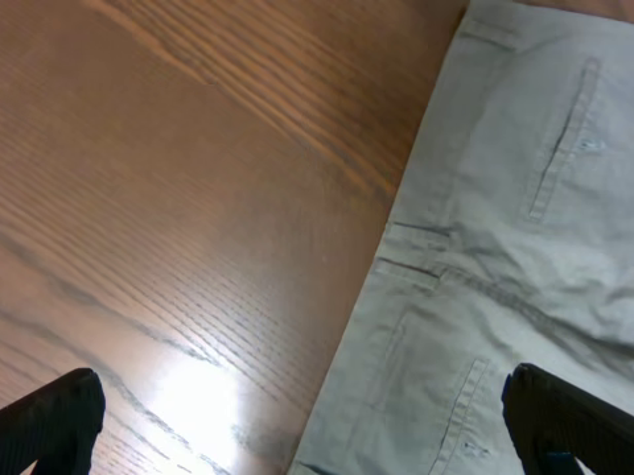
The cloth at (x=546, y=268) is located 12.7 in from the end effector's fingertips.
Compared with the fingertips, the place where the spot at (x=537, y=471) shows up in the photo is lower.
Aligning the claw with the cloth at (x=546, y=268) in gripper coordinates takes 7.8 in right and 4.1 in down.
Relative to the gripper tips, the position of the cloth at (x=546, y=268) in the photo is higher.
